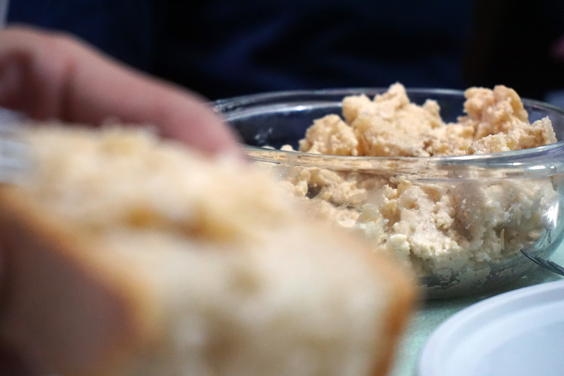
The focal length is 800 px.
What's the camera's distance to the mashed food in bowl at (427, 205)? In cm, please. That's 36.8cm.
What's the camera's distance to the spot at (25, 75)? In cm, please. That's 28.5cm.
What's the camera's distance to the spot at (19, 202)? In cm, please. That's 22.5cm.
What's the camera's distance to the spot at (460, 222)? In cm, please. That's 37.1cm.
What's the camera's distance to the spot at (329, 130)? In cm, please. That's 43.5cm.
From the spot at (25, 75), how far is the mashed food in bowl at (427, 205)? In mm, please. About 185mm apart.
